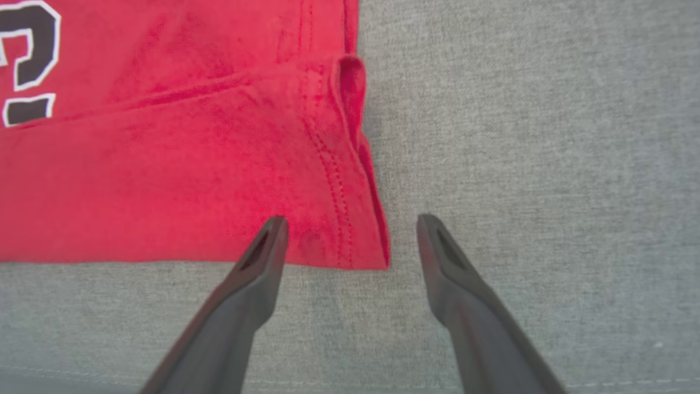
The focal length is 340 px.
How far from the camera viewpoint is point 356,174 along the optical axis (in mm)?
112

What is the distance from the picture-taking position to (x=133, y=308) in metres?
0.148

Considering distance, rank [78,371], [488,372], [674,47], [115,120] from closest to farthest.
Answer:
1. [488,372]
2. [674,47]
3. [115,120]
4. [78,371]

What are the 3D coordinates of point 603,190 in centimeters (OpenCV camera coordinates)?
(8.6, -0.2, 11.5)

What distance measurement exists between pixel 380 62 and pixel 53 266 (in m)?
0.178

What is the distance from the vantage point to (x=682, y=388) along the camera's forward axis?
0.115m

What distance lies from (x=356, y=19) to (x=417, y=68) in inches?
1.18

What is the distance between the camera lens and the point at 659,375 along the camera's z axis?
0.380 feet

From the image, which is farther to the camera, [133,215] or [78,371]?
[78,371]

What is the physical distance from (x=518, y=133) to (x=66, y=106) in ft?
0.619

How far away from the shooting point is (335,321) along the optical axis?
0.436 ft

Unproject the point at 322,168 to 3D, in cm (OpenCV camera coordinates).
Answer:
(-0.9, -1.0, 11.5)

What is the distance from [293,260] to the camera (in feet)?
0.426

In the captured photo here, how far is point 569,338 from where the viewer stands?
12.0 cm

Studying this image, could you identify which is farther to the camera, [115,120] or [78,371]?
[78,371]

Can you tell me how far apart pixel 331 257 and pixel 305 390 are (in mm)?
61

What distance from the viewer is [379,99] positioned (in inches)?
4.95

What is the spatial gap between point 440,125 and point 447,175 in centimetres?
1.8

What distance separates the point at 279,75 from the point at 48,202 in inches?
5.03

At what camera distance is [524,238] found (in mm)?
119

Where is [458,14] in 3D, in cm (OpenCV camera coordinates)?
(4.0, -6.7, 12.3)

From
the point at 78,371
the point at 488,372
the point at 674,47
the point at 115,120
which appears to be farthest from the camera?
the point at 78,371

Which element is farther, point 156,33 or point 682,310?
point 156,33
